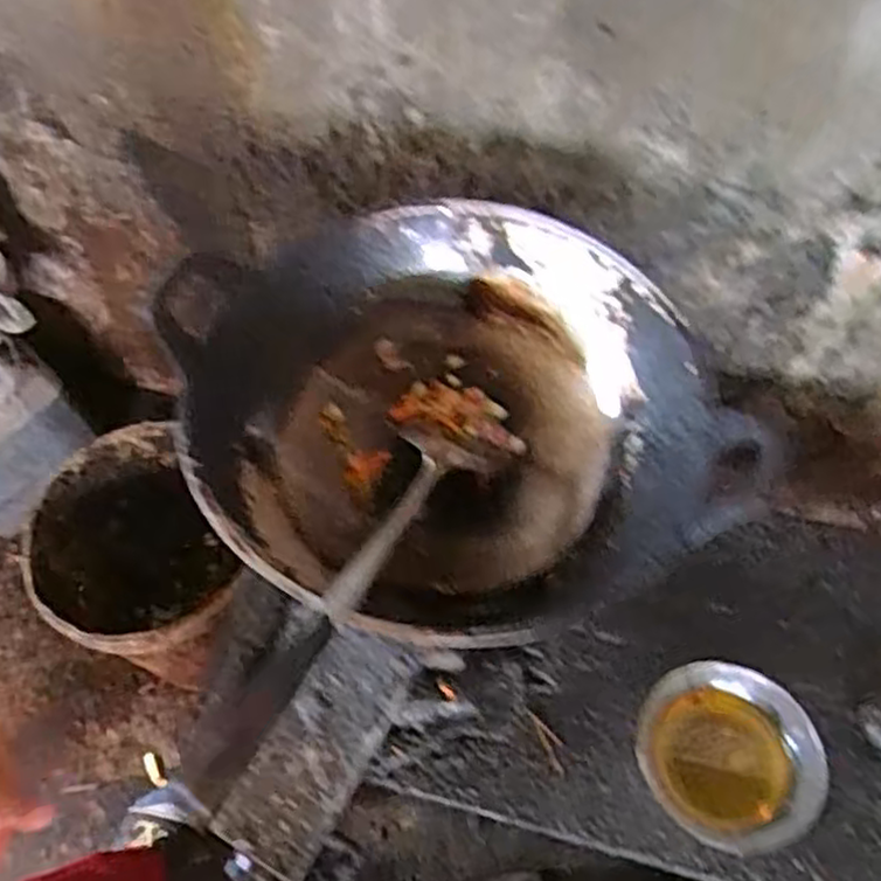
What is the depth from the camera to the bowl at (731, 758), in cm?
77.4
